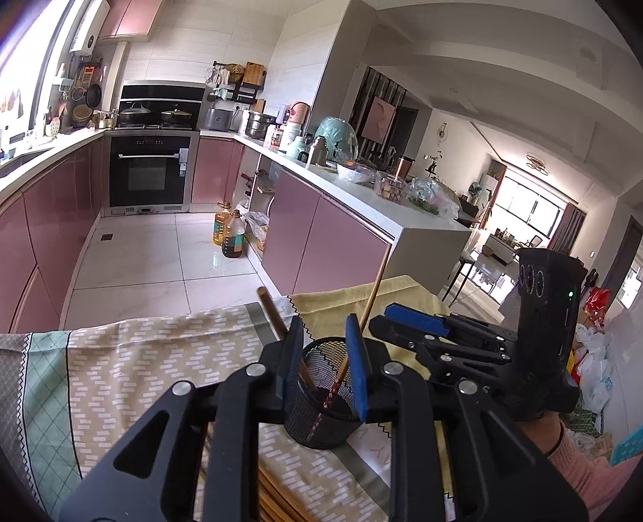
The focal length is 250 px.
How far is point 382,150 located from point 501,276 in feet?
10.13

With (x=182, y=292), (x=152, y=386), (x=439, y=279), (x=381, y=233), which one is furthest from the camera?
(x=182, y=292)

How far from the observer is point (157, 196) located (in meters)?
1.85

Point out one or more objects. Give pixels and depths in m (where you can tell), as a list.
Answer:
- black mesh cup (317, 404)
- patterned cloth (140, 361): 0.213 m

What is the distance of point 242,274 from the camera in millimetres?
1628

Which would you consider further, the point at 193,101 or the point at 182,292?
the point at 193,101

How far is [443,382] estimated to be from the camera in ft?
0.41

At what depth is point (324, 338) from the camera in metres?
0.23

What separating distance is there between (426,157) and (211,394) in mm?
5054

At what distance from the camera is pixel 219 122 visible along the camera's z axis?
1.91 metres

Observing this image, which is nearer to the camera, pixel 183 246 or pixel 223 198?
pixel 183 246

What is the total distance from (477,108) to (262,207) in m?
3.77

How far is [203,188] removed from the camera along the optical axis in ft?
6.84

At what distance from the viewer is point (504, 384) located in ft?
0.34

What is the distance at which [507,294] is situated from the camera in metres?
3.17

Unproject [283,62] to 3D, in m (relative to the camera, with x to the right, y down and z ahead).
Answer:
(-0.405, -1.954, 1.864)

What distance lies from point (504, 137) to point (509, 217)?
7.907 ft

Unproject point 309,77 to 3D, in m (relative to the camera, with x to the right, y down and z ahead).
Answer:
(-0.113, -1.404, 1.536)
